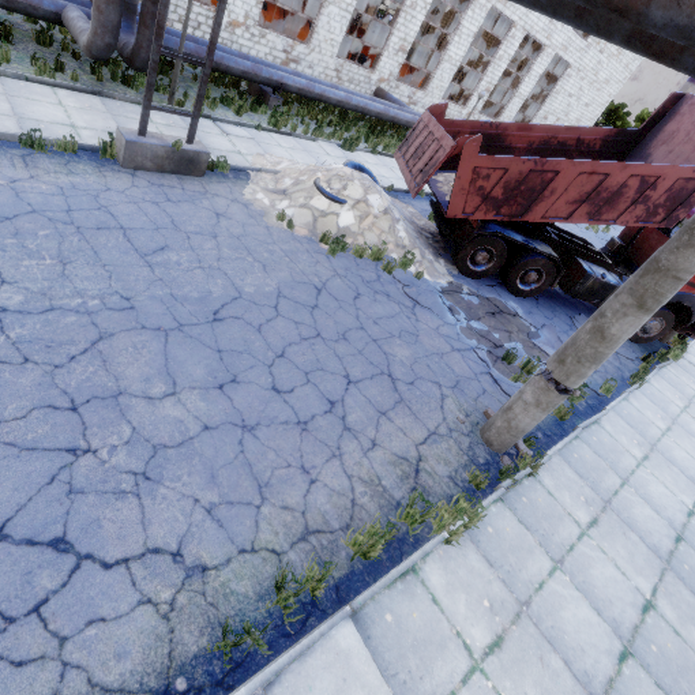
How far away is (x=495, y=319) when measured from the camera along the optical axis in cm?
1057

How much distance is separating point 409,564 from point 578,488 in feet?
12.8

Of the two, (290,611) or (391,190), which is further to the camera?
(391,190)

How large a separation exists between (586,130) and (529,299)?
4.84 meters

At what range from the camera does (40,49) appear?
10.5 metres

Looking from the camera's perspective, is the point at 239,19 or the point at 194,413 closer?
the point at 194,413

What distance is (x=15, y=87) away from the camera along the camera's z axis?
8.51 metres

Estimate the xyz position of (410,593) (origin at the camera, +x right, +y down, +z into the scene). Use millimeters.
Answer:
(636, 2516, 4746)

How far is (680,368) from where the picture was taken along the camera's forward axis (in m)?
13.8

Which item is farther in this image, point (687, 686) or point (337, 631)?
point (687, 686)

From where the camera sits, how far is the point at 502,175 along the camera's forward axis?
31.6 ft

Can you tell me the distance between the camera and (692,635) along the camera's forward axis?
6.16 meters

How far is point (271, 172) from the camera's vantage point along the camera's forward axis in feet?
36.0

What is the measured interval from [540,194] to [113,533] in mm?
10271

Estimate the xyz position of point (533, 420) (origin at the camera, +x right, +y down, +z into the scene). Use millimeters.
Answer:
(2652, 1017, 6540)

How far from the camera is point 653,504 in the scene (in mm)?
7908

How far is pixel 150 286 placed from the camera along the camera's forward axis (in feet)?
20.2

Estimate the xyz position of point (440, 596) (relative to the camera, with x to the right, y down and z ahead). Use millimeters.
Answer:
(968, 2605, 4883)

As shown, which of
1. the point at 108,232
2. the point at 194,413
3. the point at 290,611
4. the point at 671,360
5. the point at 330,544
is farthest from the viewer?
the point at 671,360

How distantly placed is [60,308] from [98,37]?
24.3ft

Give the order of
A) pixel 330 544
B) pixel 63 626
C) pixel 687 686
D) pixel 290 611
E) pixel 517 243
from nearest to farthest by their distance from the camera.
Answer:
pixel 63 626
pixel 290 611
pixel 330 544
pixel 687 686
pixel 517 243

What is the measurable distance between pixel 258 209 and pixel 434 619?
7.87 m

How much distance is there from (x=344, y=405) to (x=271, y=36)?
1840 cm
